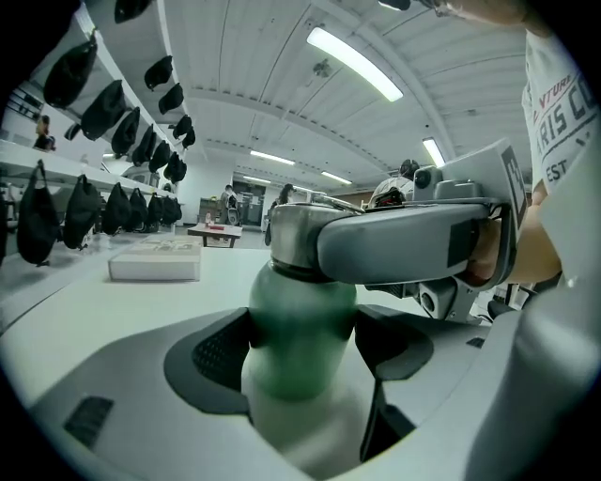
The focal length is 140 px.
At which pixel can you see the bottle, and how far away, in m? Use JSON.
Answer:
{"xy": [299, 339], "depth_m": 0.080}

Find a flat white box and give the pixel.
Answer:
(155, 261)

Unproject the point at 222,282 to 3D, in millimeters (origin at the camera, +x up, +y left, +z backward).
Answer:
(-84, 153, -244)

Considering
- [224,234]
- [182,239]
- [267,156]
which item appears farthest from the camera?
[267,156]

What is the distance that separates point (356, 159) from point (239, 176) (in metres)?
3.794

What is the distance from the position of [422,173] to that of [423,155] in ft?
13.255

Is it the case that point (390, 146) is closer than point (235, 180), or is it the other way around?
point (390, 146)

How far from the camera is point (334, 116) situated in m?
2.084

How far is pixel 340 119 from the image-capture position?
2.152 meters

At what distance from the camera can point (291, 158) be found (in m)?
4.168

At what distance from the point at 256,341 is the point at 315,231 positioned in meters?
0.095

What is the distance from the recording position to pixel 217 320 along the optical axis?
0.077 meters

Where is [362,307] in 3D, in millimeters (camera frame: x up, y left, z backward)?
(-53, -46, -98)

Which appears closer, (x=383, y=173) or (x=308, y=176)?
(x=383, y=173)

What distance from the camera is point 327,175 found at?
4.395 m

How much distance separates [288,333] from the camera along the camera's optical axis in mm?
80

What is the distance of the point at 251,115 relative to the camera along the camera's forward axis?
2.211 m

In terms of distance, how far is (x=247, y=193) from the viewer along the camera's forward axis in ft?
15.376

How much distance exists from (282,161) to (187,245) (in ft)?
12.819
